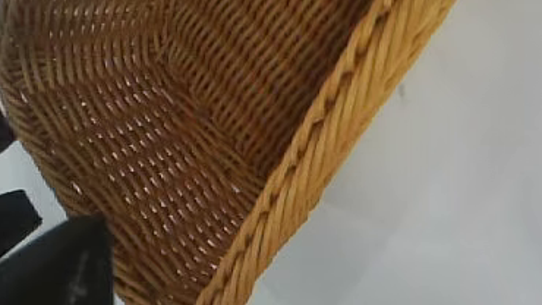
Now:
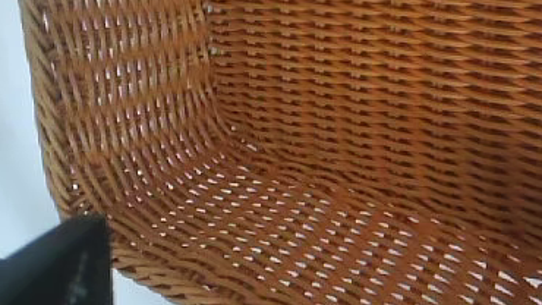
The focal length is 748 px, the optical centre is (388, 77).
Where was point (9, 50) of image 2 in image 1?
hidden
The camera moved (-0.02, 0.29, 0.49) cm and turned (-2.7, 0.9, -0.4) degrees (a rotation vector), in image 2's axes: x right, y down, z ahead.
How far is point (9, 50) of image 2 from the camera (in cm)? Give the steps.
Same point in image 1: hidden, so can't triangulate
Depth by eye ~ 50.9 cm
